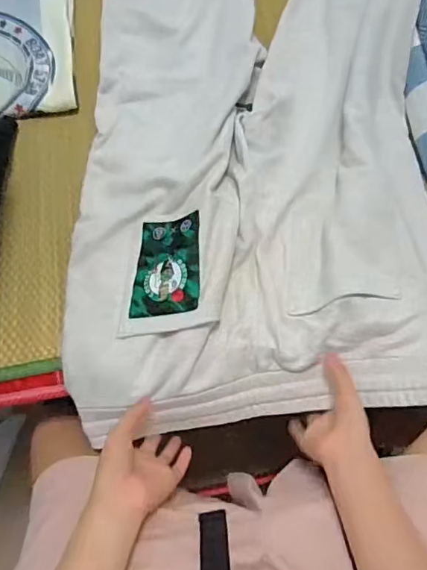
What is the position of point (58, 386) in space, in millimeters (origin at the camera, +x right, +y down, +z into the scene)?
(-173, 111, 593)

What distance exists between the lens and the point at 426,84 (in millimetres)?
591

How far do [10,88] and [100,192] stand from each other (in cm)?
21.6

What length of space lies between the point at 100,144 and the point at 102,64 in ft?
0.43

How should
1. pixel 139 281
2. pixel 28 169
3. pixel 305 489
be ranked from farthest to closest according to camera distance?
pixel 28 169 → pixel 139 281 → pixel 305 489

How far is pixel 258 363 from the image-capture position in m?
0.57

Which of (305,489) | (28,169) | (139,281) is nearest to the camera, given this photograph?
(305,489)

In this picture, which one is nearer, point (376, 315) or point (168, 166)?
point (376, 315)

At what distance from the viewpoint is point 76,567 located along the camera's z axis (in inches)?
17.12

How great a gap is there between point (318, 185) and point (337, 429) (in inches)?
11.51

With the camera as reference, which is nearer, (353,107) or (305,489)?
(305,489)

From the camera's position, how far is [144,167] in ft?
2.09

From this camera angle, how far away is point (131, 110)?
666mm

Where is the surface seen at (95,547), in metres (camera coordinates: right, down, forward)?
(-0.096, 0.213, 0.446)

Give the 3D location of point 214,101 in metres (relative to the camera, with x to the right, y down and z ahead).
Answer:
(0.002, -0.251, 0.653)

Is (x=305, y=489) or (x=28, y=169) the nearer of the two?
(x=305, y=489)

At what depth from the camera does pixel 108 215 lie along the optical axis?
61.9 cm

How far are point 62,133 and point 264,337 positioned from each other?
391mm

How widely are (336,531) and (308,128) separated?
0.46 meters

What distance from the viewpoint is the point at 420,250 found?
1.854 ft

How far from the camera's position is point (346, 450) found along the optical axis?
0.49 m

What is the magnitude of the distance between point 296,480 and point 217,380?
0.13 metres

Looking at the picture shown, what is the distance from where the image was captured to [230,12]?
2.238 feet
